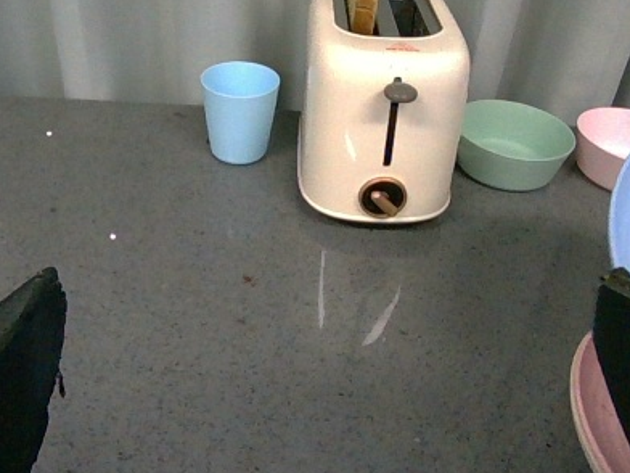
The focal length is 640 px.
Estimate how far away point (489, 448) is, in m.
0.39
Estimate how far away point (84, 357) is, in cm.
44.1
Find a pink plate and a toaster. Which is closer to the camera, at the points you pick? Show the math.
Pink plate: at (600, 433), depth ≈ 38.1 cm
Toaster: at (386, 92), depth ≈ 47.6 cm
Compare the depths: 38.1 < 47.6
Closer to the camera: pink plate
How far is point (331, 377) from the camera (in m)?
0.43
